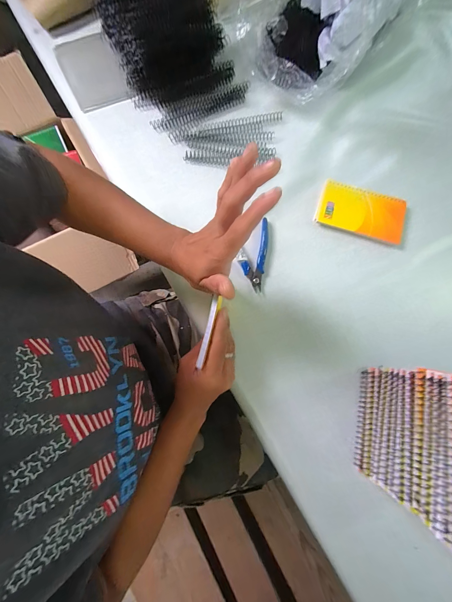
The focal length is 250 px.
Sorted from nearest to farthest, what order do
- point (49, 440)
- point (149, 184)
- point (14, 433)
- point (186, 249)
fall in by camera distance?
point (14, 433)
point (49, 440)
point (186, 249)
point (149, 184)

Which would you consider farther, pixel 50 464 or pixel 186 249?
pixel 186 249

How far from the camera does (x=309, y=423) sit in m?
0.333

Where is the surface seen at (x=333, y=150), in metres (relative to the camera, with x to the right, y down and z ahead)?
(0.187, -0.262, 0.428)

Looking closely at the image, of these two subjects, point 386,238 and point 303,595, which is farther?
point 303,595

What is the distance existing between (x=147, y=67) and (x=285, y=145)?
0.887 feet

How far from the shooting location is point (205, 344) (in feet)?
0.897

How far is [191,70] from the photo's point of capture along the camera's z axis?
43.8cm

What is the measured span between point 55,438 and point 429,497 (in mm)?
318

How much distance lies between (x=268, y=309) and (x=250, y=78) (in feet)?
1.398

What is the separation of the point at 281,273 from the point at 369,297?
137 millimetres

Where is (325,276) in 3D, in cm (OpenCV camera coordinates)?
(15.3, -3.8, 37.9)

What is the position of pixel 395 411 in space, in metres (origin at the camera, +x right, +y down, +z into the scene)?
(0.189, 0.124, 0.274)

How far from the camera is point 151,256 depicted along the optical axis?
290 millimetres

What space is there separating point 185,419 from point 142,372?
3.16 inches

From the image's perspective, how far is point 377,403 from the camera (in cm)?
30.5

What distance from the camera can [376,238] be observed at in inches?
15.03

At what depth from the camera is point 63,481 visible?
191 mm

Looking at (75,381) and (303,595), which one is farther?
(303,595)

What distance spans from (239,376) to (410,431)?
196 mm

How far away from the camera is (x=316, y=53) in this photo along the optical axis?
44.0cm

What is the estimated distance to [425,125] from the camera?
1.455 ft

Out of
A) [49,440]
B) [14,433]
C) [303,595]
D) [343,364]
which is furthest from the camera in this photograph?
[303,595]
